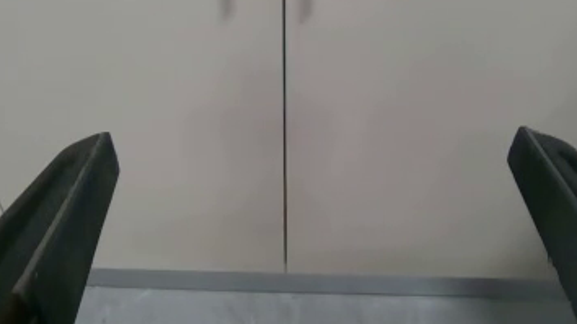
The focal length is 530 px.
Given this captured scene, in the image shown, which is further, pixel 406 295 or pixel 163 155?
pixel 406 295

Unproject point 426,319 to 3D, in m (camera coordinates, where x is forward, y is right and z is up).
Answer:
(0.928, 0.240, -0.277)

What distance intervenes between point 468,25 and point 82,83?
1.478 feet

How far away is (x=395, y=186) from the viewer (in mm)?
727

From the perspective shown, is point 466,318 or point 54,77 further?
point 466,318

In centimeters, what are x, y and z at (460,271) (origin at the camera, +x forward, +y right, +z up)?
(83.3, 26.8, -17.1)

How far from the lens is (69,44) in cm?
60.5

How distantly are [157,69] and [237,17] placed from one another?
4.64 inches

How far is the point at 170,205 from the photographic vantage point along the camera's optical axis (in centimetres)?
76.4

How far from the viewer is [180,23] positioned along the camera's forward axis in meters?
0.586

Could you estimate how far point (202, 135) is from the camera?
68.3cm

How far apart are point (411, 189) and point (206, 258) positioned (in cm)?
33.4

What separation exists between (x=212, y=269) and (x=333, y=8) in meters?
0.469

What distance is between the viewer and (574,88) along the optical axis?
2.044 ft

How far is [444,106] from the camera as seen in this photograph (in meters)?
0.644

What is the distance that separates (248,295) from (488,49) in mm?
606

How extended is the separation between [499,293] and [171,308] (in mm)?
590

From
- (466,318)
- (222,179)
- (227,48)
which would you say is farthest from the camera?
(466,318)

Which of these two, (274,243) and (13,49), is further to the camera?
(274,243)

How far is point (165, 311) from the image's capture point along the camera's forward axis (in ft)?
3.098

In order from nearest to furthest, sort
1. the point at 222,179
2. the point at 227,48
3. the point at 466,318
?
the point at 227,48 → the point at 222,179 → the point at 466,318

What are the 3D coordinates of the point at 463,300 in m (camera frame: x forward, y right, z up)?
(0.961, 0.316, -0.251)

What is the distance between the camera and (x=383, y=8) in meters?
0.569
